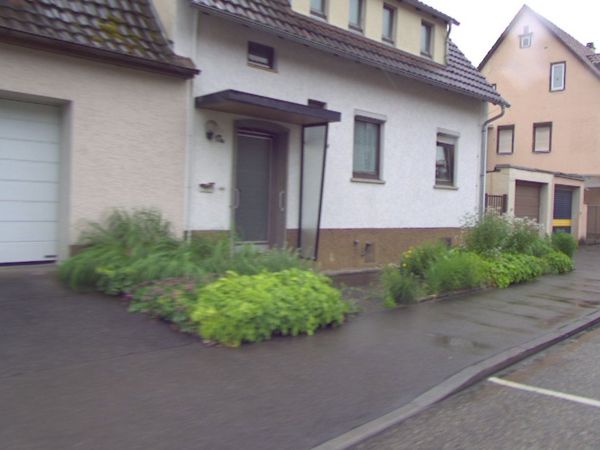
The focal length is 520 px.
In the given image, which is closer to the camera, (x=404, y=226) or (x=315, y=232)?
(x=315, y=232)

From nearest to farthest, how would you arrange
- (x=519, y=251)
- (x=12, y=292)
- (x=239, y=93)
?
(x=12, y=292) < (x=239, y=93) < (x=519, y=251)

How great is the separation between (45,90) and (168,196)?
7.15ft

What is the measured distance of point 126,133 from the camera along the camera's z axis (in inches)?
300

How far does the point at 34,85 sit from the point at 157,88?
169 cm

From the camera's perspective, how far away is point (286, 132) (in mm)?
9505

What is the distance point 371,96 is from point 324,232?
3.03m

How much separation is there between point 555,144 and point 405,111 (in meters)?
15.7

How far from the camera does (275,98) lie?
9360mm

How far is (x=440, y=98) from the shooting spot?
41.4ft

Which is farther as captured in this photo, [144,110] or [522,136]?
[522,136]

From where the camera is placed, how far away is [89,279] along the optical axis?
6.42 m

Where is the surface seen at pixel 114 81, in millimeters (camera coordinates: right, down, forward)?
(-2621, -1952, 7446)

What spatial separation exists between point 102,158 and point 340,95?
4931 millimetres

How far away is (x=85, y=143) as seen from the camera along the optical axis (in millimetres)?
7249

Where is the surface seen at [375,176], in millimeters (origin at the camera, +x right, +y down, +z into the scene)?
(1645, -1022, 11316)

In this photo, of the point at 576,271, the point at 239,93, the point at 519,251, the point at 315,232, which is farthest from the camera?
the point at 576,271

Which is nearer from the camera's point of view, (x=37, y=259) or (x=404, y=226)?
(x=37, y=259)

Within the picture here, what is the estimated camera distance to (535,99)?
84.6 feet

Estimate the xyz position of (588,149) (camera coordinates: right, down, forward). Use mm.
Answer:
(12949, -3270, 23074)

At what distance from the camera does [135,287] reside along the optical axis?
243 inches

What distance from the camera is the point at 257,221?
981 cm

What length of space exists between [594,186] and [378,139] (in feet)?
53.1
